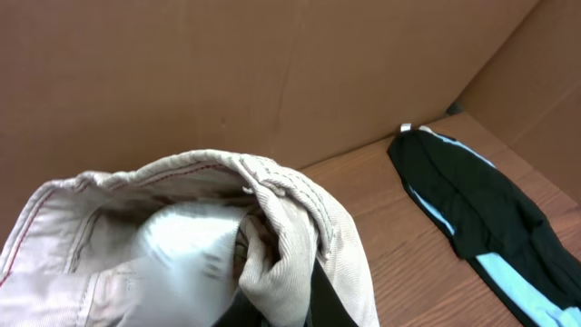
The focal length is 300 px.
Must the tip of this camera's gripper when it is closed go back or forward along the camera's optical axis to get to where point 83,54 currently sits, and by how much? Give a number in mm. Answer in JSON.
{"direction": "forward", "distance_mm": 187}

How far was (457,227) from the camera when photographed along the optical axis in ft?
2.065

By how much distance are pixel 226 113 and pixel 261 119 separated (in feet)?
0.230

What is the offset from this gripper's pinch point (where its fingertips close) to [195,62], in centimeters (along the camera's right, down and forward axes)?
(-11.3, -15.4, 25.1)

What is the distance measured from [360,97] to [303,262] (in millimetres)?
555

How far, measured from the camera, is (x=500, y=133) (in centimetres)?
85.8

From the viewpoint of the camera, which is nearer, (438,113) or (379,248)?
(379,248)

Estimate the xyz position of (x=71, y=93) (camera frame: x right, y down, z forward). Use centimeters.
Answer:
(-23.0, -7.4, 30.4)

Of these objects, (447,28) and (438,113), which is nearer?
(447,28)

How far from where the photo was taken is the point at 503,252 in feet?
1.953

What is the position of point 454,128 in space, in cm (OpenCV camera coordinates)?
(48.7, -10.7, 88.1)

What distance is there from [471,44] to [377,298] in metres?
0.579

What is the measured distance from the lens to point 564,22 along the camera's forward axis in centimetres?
65.8

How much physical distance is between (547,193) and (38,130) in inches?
40.91

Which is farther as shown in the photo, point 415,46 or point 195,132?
point 415,46

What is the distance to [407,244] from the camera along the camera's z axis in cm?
61.6

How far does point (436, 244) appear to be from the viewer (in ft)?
2.044

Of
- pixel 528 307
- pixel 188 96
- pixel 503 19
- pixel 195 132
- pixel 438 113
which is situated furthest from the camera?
pixel 438 113

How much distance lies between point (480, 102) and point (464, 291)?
0.586 meters

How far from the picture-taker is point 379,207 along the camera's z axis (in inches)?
26.26

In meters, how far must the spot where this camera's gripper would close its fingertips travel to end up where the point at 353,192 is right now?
0.609

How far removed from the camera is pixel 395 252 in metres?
0.602

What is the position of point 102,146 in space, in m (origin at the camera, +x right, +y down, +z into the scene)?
(-0.245, -0.022, 0.377)

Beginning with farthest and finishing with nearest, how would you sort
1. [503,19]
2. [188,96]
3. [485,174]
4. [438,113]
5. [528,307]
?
[438,113], [485,174], [503,19], [528,307], [188,96]

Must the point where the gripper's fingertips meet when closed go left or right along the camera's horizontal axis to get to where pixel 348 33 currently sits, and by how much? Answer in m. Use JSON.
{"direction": "right", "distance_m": 0.084}

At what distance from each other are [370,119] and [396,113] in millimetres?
92

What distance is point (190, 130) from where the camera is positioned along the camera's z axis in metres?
0.430
